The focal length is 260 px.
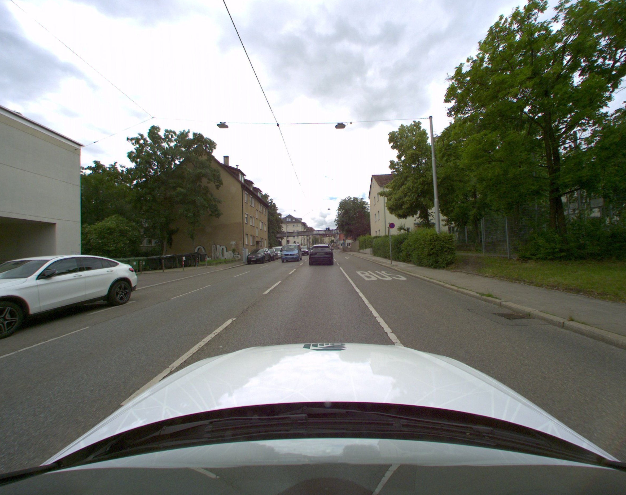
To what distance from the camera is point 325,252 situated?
65.0 feet

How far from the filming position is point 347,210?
60.4 metres

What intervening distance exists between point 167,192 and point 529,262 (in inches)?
1258

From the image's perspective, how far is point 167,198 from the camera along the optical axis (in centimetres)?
3371

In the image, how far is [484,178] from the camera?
11.8 m

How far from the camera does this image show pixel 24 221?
16.2m

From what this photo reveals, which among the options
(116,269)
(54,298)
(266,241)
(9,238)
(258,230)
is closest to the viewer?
(54,298)

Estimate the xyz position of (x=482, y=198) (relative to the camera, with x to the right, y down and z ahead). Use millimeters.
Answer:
(11557, -3278, 17183)

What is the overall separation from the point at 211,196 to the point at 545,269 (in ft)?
103

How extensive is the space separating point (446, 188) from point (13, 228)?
3230 centimetres

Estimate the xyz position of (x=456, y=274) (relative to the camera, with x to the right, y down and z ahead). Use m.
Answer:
(6.13, 1.13, 10.77)

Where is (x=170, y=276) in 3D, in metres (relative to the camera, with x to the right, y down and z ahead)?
(-8.95, 1.81, 16.55)

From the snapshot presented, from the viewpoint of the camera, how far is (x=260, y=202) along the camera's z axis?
43286 mm

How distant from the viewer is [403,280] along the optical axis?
1081 centimetres

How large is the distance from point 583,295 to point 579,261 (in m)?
5.62

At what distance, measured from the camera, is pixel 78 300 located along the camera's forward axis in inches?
268

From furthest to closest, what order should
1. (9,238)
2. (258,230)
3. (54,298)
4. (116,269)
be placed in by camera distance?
(258,230) > (9,238) > (116,269) > (54,298)

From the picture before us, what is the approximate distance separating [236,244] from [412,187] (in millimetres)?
21995

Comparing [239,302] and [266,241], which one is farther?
[266,241]

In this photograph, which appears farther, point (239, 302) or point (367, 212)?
point (367, 212)

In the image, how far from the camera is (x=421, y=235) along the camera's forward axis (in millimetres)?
15138

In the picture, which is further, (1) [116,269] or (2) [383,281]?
(2) [383,281]

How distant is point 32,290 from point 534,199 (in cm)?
1915
